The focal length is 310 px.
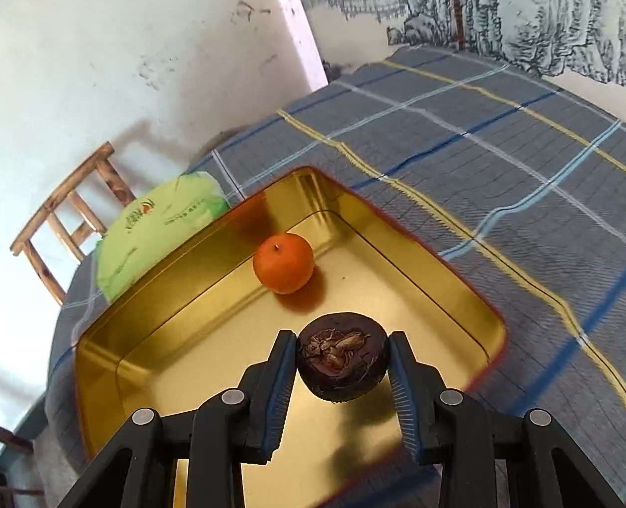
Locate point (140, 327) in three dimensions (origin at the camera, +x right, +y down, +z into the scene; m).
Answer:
(-0.140, 0.058, 0.213)

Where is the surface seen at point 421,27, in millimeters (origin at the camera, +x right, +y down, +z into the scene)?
(223, -497, 498)

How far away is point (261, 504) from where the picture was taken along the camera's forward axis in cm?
13.0

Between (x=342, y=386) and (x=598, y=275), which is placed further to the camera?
(x=598, y=275)

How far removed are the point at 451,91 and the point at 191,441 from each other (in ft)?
1.415

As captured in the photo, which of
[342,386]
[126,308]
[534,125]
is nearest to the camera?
[342,386]

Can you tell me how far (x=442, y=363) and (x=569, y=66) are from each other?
0.559 meters

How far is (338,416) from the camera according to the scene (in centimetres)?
15.3

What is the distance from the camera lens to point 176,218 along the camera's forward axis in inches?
8.86

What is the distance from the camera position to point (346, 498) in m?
0.121

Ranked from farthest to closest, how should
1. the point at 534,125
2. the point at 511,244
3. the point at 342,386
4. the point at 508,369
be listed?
1. the point at 534,125
2. the point at 511,244
3. the point at 508,369
4. the point at 342,386

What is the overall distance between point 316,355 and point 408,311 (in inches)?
3.73

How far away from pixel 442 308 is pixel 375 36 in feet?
2.408

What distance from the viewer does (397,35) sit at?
563 millimetres

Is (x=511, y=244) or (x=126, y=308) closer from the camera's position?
(x=511, y=244)

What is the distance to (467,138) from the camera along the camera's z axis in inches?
10.32

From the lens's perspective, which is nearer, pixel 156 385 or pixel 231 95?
pixel 156 385

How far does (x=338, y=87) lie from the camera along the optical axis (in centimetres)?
42.1

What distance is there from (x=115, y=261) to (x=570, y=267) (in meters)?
0.336

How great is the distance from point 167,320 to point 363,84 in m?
0.406

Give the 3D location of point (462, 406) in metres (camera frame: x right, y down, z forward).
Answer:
(0.039, 0.041, 0.067)

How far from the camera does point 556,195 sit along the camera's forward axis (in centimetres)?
18.9

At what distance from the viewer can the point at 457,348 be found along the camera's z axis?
153mm
